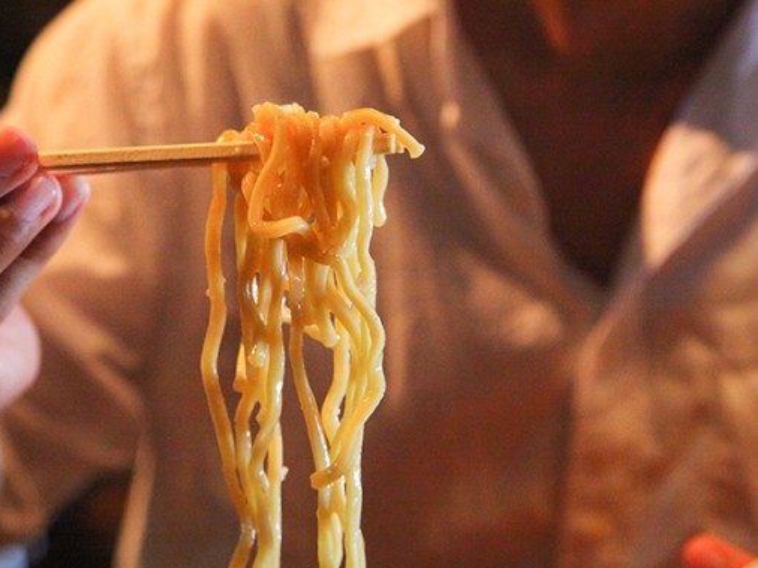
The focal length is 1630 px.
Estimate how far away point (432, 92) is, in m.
0.720
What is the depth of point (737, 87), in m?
0.710
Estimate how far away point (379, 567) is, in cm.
72.0
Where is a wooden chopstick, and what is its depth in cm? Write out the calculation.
Location: (165, 155)
Opposite edges: (42, 164), (396, 143)
Size in pixels = √((396 - 42)² + (164 - 143)²) = 355 px
True size ≈ 10.5 cm
Distance from the camera = focal length · true size / size in pixels = 1630 · 10.5 / 355 = 48.2 cm
